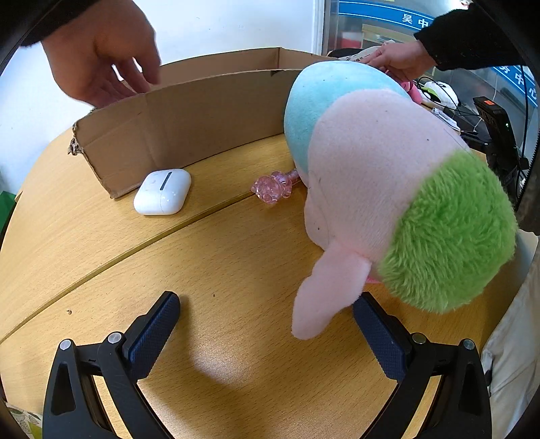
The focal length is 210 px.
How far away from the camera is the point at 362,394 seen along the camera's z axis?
83mm

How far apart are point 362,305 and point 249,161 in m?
0.155

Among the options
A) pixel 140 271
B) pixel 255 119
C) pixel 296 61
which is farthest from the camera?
pixel 296 61

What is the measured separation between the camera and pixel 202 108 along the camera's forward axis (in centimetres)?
14.2

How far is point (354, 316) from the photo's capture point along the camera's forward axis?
0.104m

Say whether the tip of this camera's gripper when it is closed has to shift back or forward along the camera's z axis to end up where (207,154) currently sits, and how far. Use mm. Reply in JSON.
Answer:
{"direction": "forward", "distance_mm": 55}

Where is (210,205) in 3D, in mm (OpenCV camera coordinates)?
(-44, -21, 156)

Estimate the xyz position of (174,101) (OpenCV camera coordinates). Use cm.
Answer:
(-7.0, -9.9, 12.2)

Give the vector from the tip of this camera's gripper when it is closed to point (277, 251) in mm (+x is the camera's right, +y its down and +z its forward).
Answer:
(7, -22, 5)

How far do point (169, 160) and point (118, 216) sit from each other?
69mm

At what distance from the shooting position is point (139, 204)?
0.137 m

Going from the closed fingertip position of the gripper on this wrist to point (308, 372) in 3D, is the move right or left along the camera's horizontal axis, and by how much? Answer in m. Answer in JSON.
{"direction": "right", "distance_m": 0.022}

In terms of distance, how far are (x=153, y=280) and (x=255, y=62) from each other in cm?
39.0

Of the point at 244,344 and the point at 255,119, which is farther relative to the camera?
the point at 255,119

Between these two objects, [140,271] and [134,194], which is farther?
[134,194]

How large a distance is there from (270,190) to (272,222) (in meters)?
0.023

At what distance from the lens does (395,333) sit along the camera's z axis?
68 mm

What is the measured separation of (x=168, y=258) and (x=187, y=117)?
0.112m

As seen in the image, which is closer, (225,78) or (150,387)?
(150,387)

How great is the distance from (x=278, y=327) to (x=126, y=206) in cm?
16.2

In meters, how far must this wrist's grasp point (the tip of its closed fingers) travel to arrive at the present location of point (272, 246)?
0.027

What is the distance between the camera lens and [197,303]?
0.375 feet

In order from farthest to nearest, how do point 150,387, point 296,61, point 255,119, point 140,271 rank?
point 296,61, point 255,119, point 140,271, point 150,387

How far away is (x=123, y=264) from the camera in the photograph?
4.88 inches

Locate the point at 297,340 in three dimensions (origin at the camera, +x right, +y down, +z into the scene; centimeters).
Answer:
(1.7, 6.0, 10.4)

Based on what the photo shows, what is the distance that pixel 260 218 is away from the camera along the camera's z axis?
5.88 inches

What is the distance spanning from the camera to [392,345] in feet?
0.210
